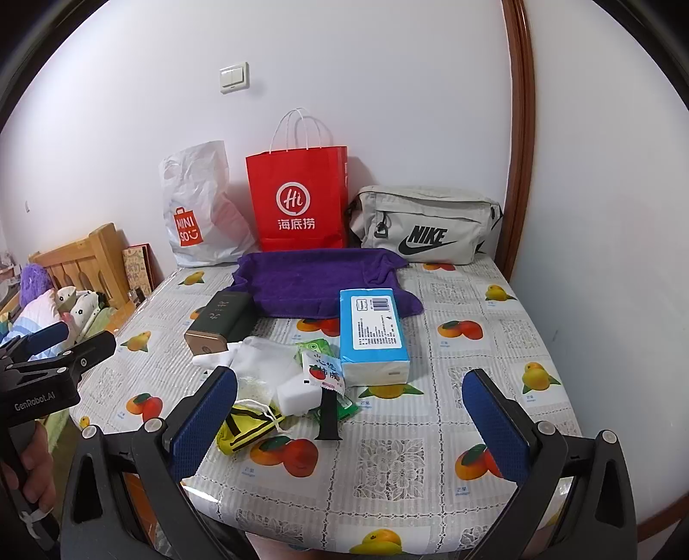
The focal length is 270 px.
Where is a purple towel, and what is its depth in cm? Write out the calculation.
Pixel: (295, 284)
Edges: (230, 286), (397, 281)
Size in pixels = sqrt((397 - 230)**2 + (286 - 281)**2) = 167 px
Physical size ~ 34.1 cm
Distance = focal length * physical size / size in pixels = 270 * 34.1 / 167 = 55.1 cm
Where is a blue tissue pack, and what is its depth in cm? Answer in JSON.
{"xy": [374, 356], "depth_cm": 32.8}
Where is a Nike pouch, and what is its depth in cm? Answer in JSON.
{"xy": [424, 224], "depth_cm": 59.1}
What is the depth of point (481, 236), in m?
0.612
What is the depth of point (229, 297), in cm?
42.9
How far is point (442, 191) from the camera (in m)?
0.613
